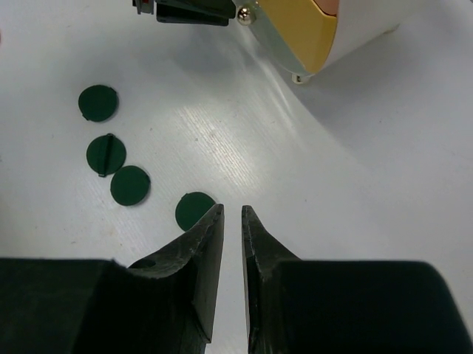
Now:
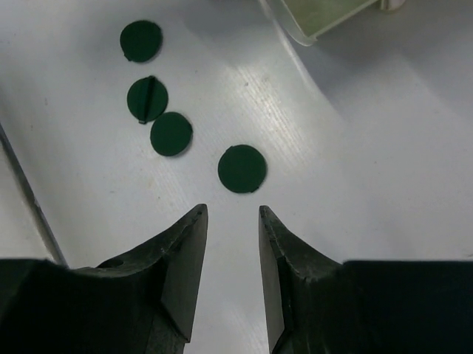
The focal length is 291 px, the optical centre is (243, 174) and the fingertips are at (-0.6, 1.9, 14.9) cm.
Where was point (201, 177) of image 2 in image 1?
[160, 222]
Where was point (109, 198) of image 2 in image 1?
[70, 248]
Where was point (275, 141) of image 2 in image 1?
[223, 187]
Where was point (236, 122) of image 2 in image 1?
[189, 172]
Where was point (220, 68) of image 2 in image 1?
[173, 126]
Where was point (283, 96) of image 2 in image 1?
[228, 149]
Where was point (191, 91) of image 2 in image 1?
[147, 146]
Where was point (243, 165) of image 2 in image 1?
[198, 209]
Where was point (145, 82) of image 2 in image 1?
[104, 139]
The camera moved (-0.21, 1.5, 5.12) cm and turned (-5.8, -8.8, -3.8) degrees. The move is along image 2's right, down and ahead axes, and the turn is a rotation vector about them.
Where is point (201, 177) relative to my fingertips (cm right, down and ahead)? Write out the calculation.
In image 1: (160, 222)
Lens distortion: small, but the shift is too small to rely on once the turn is undone
Estimated depth ≈ 32.8 cm
Right of the camera = (x − centre x) × depth ÷ focal length = (201 − 243) × 32.8 ÷ 291 = -4.7 cm
Down from the camera = (y − centre y) × depth ÷ focal length = (177 − 174) × 32.8 ÷ 291 = 0.3 cm
Offset = (right, down, depth) − fingertips = (-4.7, 0.3, 32.8) − (-0.6, 1.9, 14.9) = (-4.1, -1.6, 17.9) cm
Between the fingers? no
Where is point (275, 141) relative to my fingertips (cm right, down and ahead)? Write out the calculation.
In image 1: (223, 187)
Lens distortion: small
Corrected for the turn = (223, 187) rotated by (5.8, 8.8, 3.8) degrees = (268, 158)
Disparity in y = 158 − 141 = 17 px
Pixels from centre = 158 − 174 = -16 px
Depth = (focal length × move down − pixels from centre × move ahead) ÷ disparity = (291 × 1.5 − (-16) × 5.12) ÷ 17 = (436.5 − (-81.92)) ÷ 17 = 518.42 ÷ 17 = 30.5 cm
Right of the camera = (x − centre x) × depth ÷ focal length = (275 − 243) × 30.5 ÷ 291 = 3.4 cm
Down from the camera = (y − centre y) × depth ÷ focal length = (141 − 174) × 30.5 ÷ 291 = -3.5 cm
Offset = (right, down, depth) − fingertips = (3.4, -3.5, 30.5) − (-0.6, 1.9, 14.9) = (4.0, -5.4, 15.6) cm
Between the fingers? no
